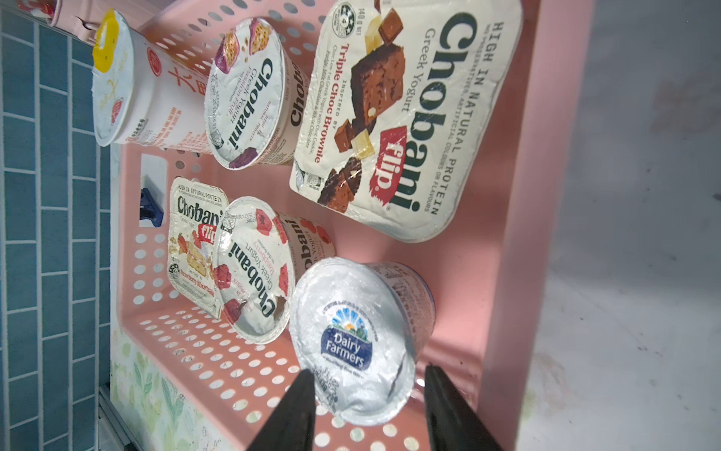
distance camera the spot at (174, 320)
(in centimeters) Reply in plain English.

From the lens, the spot at (174, 320) is about 25.5cm away.

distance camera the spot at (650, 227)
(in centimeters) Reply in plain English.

From the lens, the spot at (650, 227) is about 11.5cm away.

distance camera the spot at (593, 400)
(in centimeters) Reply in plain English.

From the lens, the spot at (593, 400) is about 12.6cm away.

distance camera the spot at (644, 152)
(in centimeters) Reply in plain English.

From the lens, the spot at (644, 152) is about 11.6cm away.

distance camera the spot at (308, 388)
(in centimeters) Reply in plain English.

From the lens, the spot at (308, 388) is about 8.5cm away.

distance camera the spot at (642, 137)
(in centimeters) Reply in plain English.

From the lens, the spot at (642, 137) is about 11.6cm away.

